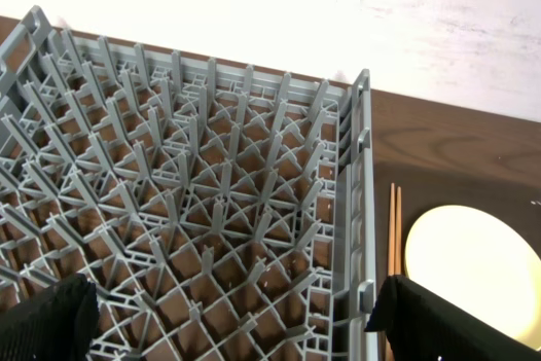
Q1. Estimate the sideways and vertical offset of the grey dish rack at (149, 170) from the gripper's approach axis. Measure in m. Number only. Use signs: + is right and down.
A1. -0.111, 0.116

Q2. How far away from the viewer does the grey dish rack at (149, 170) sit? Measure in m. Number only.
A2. 0.445

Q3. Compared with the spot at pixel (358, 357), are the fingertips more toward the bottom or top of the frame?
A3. top

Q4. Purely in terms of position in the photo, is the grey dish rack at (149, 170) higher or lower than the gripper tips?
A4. higher

